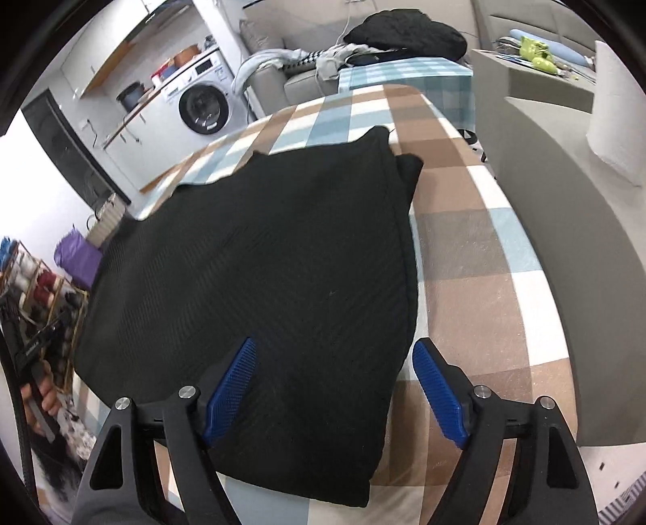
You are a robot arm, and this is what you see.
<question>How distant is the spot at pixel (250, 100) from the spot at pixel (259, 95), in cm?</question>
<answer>18.5 cm</answer>
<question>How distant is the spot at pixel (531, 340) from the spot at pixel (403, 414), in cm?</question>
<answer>8.5 cm</answer>
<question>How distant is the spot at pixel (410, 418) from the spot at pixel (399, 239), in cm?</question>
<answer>10.8 cm</answer>
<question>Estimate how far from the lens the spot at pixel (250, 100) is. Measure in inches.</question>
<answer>Somewhere near 54.3 in.</answer>
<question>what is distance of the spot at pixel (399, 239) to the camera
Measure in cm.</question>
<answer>Roughly 15.6 cm.</answer>
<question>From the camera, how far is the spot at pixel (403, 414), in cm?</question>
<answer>11.1 cm from the camera.</answer>
